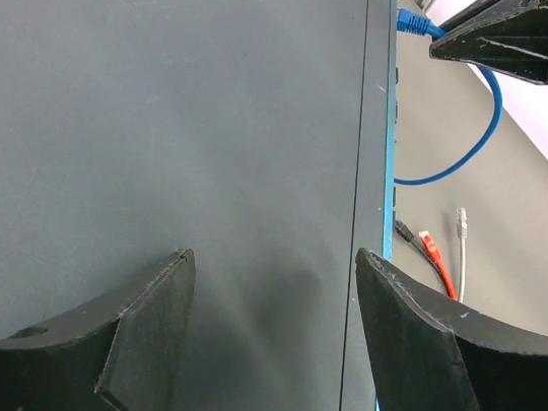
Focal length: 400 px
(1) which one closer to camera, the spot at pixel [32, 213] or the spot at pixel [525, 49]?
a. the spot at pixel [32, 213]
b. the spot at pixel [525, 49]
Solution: a
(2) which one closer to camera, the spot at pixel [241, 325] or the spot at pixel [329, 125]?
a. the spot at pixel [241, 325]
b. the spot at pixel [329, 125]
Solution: a
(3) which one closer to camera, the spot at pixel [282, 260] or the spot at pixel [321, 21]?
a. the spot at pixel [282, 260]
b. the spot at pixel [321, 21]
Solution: a
